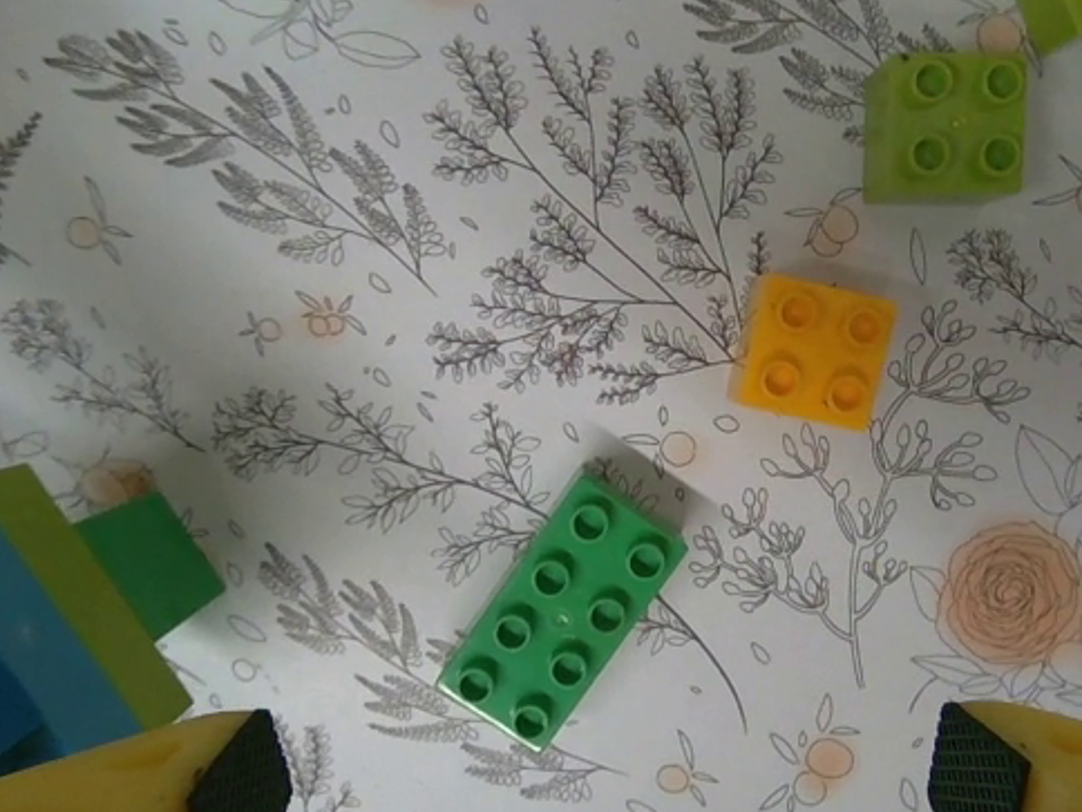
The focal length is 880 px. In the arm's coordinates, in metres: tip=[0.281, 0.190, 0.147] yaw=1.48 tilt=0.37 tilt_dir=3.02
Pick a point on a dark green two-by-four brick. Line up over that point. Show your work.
Dark green two-by-four brick: at (566, 607)
Spot straight below the gripper: (600, 534)
Offset right in the picture ≈ -0.008 m
Offset up in the picture ≈ -0.018 m
Picture right, in the arm's axes = (cos(yaw), sin(yaw)) = (cos(1.48), sin(1.48)) = (0.091, 0.996)
Picture up, in the arm's axes = (-sin(yaw), cos(yaw)) = (-0.996, 0.091)
Move = offset right × picture right + offset up × picture up = -0.008 × (0.091, 0.996) + (-0.018) × (-0.996, 0.091) = (0.017, -0.010) m
Target = tip + move = (0.281, 0.190) + (0.017, -0.010) = (0.298, 0.180) m
Length of the move = √(0.017² + (-0.010)²) = 0.01972 m
Lined up before moving (within 0.02 m)? 0.01972 < 0.02, so yes
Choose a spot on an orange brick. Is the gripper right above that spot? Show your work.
Orange brick: at (814, 350)
Spot straight below the gripper: (600, 534)
Offset right in the picture ≈ 0.051 m
Offset up in the picture ≈ 0.043 m
Picture right, in the arm's axes = (cos(yaw), sin(yaw)) = (cos(1.48), sin(1.48)) = (0.091, 0.996)
Picture up, in the arm's axes = (-sin(yaw), cos(yaw)) = (-0.996, 0.091)
Move = offset right × picture right + offset up × picture up = 0.051 × (0.091, 0.996) + 0.043 × (-0.996, 0.091) = (-0.038, 0.055) m
Target = tip + move = (0.281, 0.190) + (-0.038, 0.055) = (0.243, 0.245) m
Length of the move = √((-0.038)² + 0.055²) = 0.067 m
Lined up (within 0.02 m)? 0.067 ≥ 0.02, so no
